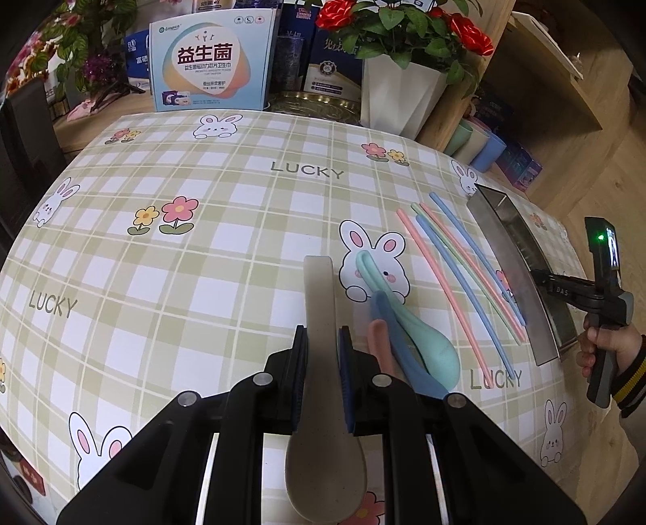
- From where this photo was taken, how far away is the point at (x=293, y=244)?
- 9.0 inches
- Depth to the point at (x=272, y=257), please.
- 8.5 inches
- What's the camera's distance to the point at (x=359, y=240)?
- 9.7 inches
- Order the point at (x=164, y=379) and the point at (x=356, y=302) by distance to the camera: which is closest?
- the point at (x=164, y=379)
- Is the distance from the camera to the point at (x=432, y=343) smaller than the distance from the camera to the point at (x=423, y=407)?
- nope
- Estimate, in the real 3D scene, the distance from the point at (x=432, y=343) to the point at (x=423, y=407).
- 5.2 inches
